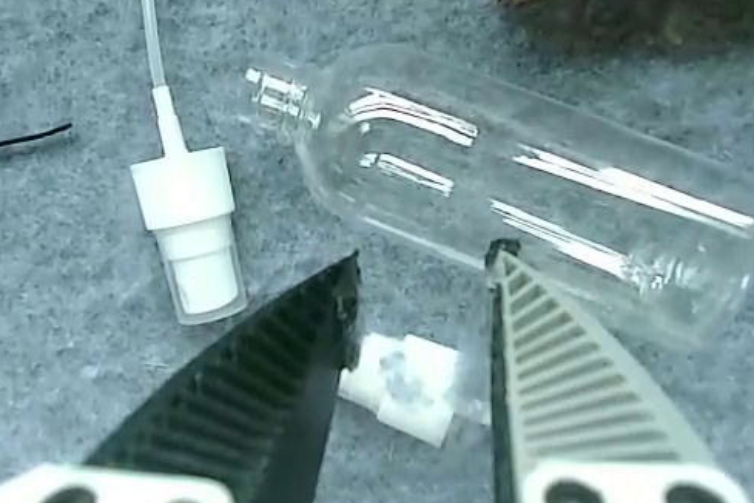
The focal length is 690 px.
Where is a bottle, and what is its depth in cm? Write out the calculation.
Location: (438, 155)
Edges: (247, 78), (748, 278)
Size in the image = √((748 − 247)² + (278 − 78)²) = 539 px
Actual size ≈ 13.2 cm
Distance from the camera = focal length × actual size / size in the image = 690 × 13.2 / 539 = 16.9 cm
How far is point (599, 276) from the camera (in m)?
0.171
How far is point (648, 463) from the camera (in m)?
0.081
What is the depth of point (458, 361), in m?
0.177
